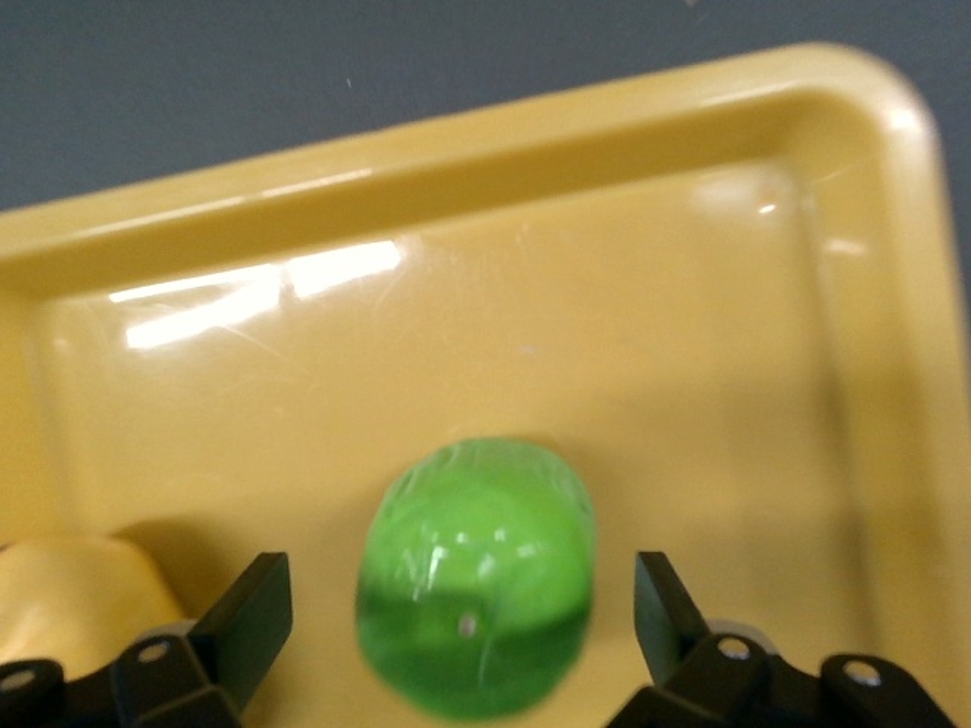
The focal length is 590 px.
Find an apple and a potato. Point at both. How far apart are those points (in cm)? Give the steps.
Apple: pixel (477, 569), depth ≈ 14.5 cm
Potato: pixel (69, 601), depth ≈ 17.1 cm
Gap across the image ≈ 12.2 cm
Depth gap = 17.1 − 14.5 = 2.6 cm
Total distance = √(gap across the image² + depth gap²) = √(12.2² + 2.6²) = 12.5 cm
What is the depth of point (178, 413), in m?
0.22
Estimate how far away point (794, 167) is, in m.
0.20
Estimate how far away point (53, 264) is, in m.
0.20
